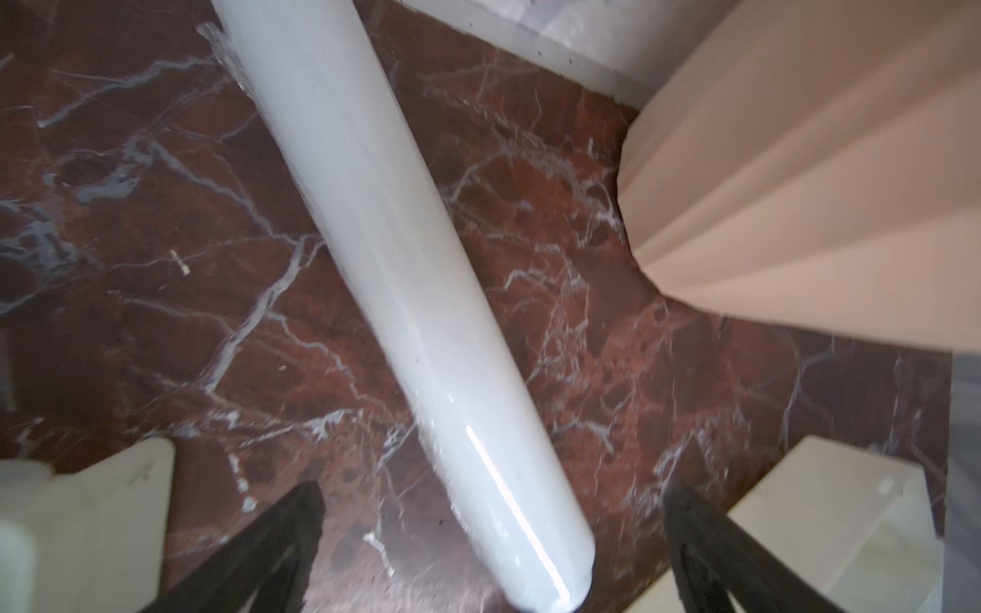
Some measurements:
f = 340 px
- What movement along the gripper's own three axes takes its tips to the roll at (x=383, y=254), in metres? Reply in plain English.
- Using the gripper's own axes, the move from the fingertips to the roll at (x=383, y=254) is 0.044 metres to the left, 0.040 metres up and 0.076 metres forward.
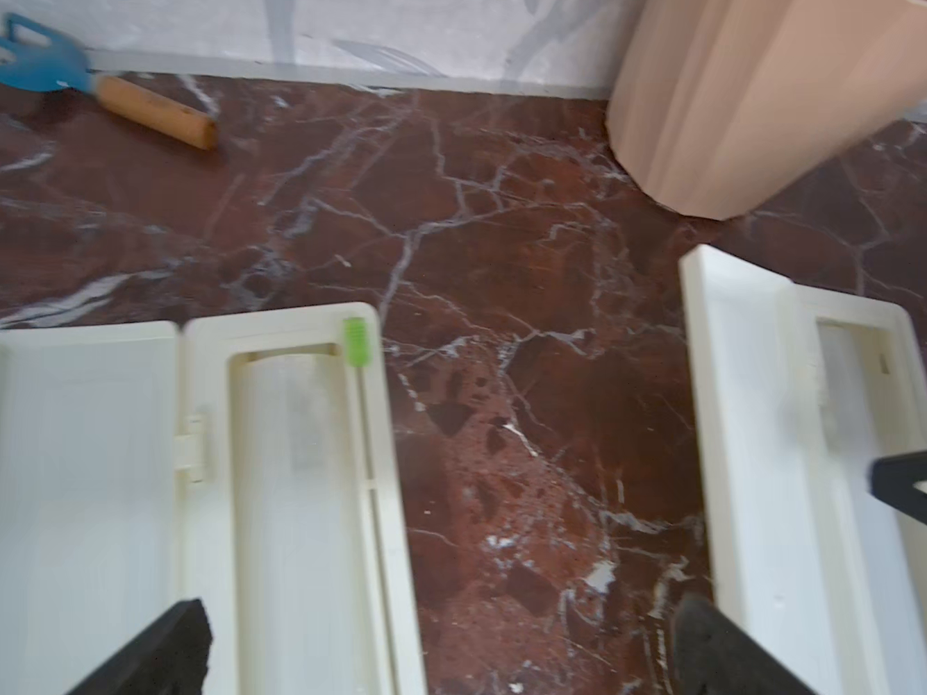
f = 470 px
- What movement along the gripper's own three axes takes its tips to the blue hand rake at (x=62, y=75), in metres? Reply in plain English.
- Using the gripper's own axes, the move from the fingertips to the blue hand rake at (x=62, y=75) is 0.262 metres to the left, 0.107 metres up and 0.313 metres forward.
